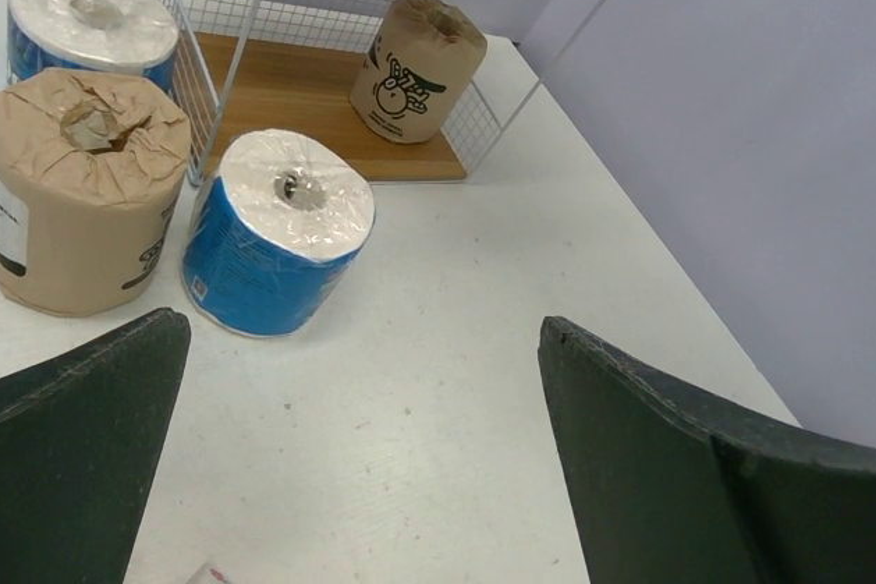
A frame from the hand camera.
Counting pixel columns from the left edge, does the brown roll @ (87, 130) sit in a lower-numbered column than the blue-wrapped paper towel roll @ (283, 215)?
Yes
If the image were rotated 90 degrees clockwise, would the blue-wrapped paper towel roll @ (283, 215) be above or below the brown roll @ (87, 130)?
Below
